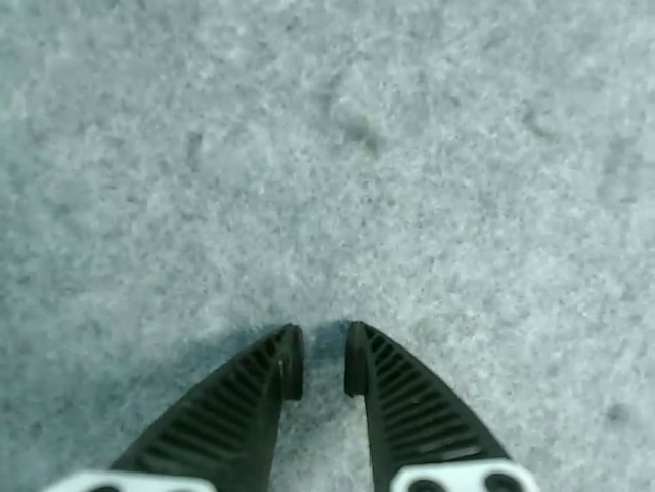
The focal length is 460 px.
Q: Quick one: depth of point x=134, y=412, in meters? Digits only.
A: 0.114
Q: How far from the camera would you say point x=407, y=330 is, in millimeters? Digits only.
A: 125
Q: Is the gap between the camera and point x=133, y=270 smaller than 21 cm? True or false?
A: True
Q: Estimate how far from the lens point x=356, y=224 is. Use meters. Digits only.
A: 0.123
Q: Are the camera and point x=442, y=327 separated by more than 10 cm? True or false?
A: True
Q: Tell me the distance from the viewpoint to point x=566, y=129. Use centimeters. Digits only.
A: 13.3
